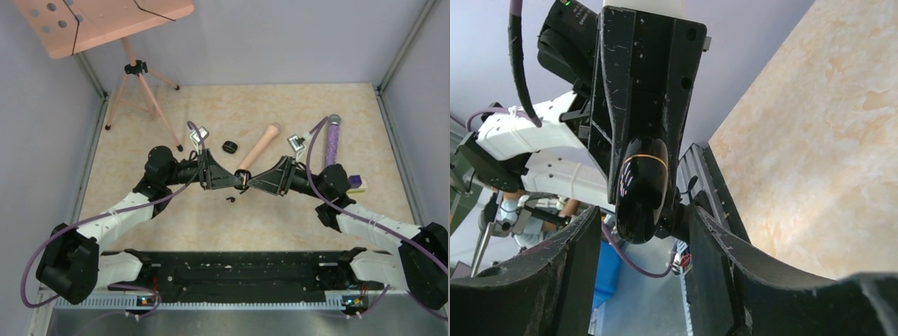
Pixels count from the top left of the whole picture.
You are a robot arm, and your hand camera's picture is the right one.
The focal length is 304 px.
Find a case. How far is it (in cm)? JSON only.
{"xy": [640, 185], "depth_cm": 13.5}
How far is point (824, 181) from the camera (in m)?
0.38
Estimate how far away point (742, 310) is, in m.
0.07
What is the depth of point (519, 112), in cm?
39.5
